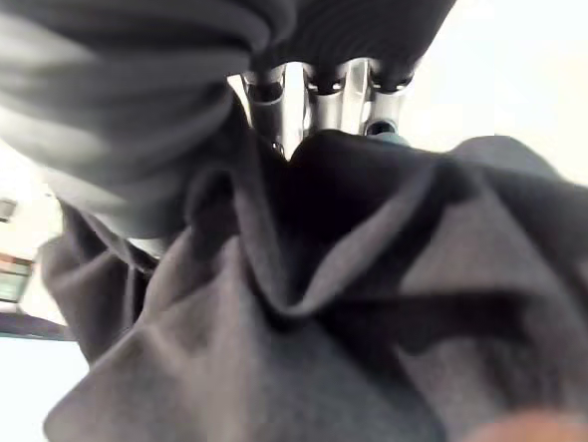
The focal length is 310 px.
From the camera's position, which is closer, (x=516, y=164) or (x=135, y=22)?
(x=135, y=22)

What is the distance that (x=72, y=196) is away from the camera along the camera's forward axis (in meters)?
0.087

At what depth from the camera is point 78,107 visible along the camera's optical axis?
0.067 meters

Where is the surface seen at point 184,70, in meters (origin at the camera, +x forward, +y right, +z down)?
(0.070, -0.024, -0.033)

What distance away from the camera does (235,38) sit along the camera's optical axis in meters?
0.069

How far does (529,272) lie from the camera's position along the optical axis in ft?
0.313

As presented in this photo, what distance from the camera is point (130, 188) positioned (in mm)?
89

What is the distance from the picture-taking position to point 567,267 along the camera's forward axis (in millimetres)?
98

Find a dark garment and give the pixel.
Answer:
(313, 305)

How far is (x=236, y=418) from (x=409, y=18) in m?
0.112

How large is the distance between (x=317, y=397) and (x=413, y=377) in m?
0.019

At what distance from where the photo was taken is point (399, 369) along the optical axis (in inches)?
2.44

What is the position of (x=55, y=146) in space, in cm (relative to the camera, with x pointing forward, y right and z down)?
(7.5, -5.7, -1.8)

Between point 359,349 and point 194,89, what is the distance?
2.71 inches

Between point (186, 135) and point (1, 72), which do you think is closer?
point (1, 72)

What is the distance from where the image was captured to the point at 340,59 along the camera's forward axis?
0.077m

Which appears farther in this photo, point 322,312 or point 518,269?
point 518,269
